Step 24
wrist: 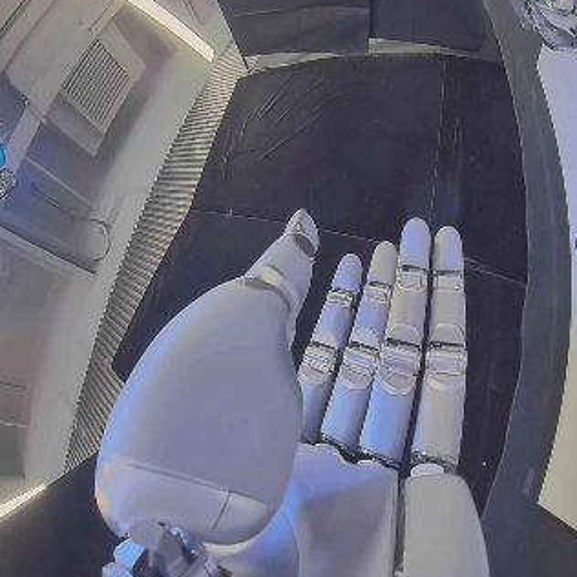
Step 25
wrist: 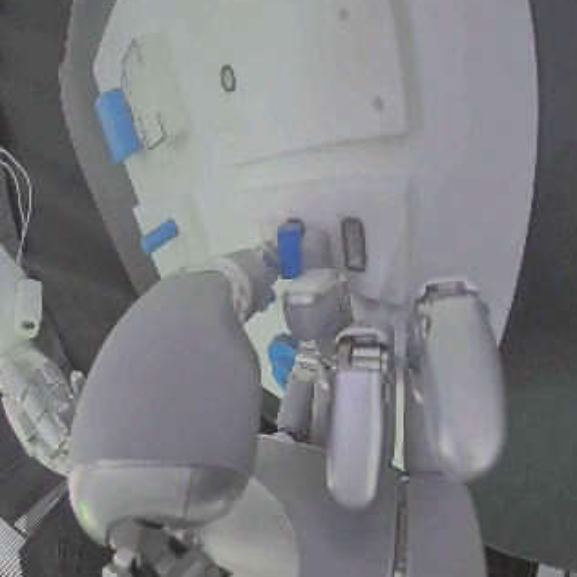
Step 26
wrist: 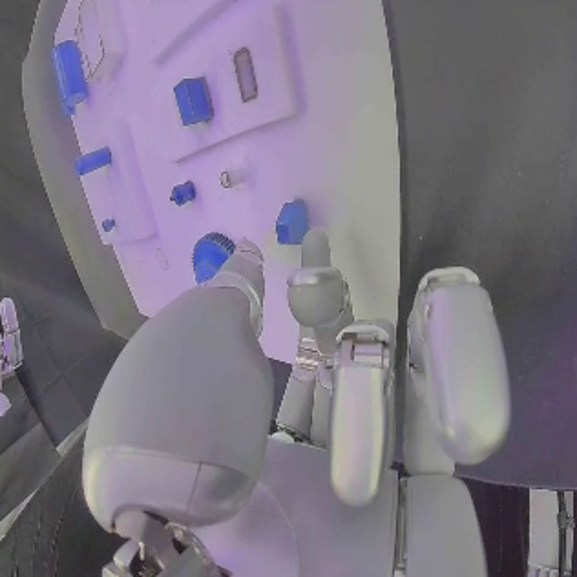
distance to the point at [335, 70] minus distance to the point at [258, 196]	-57 mm
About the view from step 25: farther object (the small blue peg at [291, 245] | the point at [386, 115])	the small blue peg at [291, 245]
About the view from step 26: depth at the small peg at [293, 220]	140 mm
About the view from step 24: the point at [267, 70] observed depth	1233 mm
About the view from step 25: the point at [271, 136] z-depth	120 mm
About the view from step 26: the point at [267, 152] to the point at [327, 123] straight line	42 mm
